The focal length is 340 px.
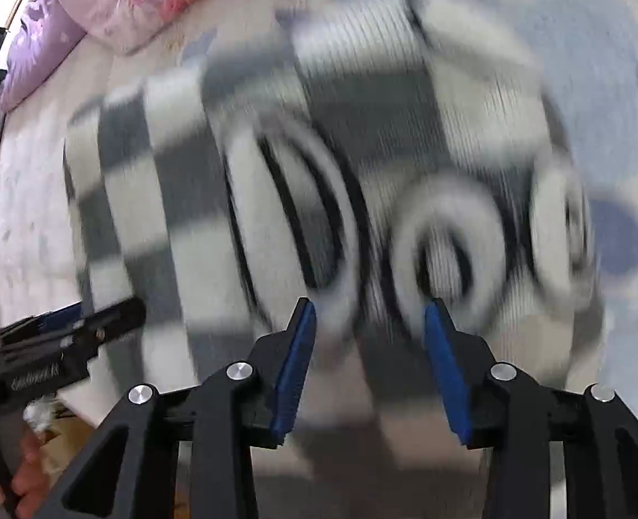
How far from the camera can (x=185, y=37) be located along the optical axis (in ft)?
1.234

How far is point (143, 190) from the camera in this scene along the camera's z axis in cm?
22.4

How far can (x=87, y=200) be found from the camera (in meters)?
0.232

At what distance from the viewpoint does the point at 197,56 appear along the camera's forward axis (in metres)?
0.364

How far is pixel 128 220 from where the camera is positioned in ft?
0.756

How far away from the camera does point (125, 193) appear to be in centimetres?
22.8
